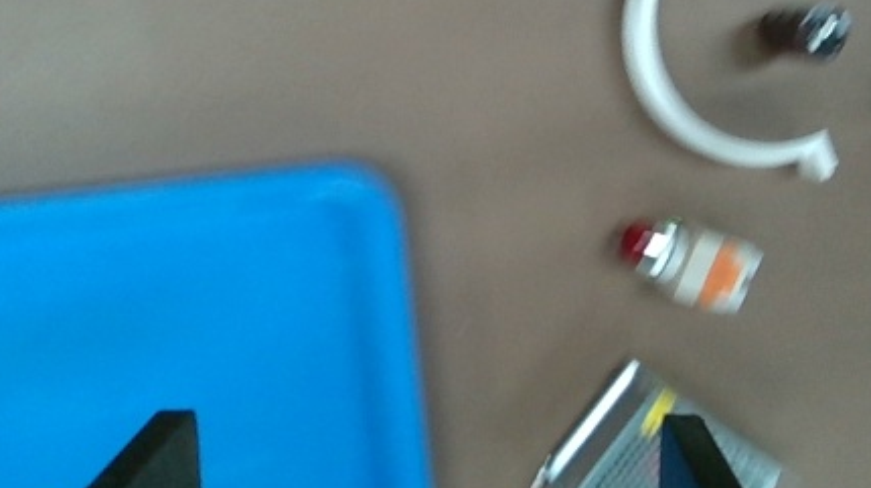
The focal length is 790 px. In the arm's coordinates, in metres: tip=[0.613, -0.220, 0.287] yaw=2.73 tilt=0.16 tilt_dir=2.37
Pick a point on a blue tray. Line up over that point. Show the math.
Blue tray: pixel (7, 339)
Going straight down, the gripper lands at: (383, 207)
Offset right in the image ≈ -0.210 m
Offset up in the image ≈ -0.071 m
Image right, in the arm's axes = (cos(yaw), sin(yaw)) = (cos(2.73), sin(2.73)) = (-0.916, 0.400)
Image up, in the arm's axes = (-sin(yaw), cos(yaw)) = (-0.400, -0.916)
Move = offset right * image right + offset up * image up = -0.210 * (-0.916, 0.400) + (-0.071) * (-0.400, -0.916) = (0.221, -0.019) m
Target = tip + move = (0.613, -0.220) + (0.221, -0.019) = (0.834, -0.239) m
Distance to move = sqrt(0.221^2 + (-0.019)^2) = 0.222 m
Lined up already (within 0.02 m)? 0.222 >= 0.02, so no
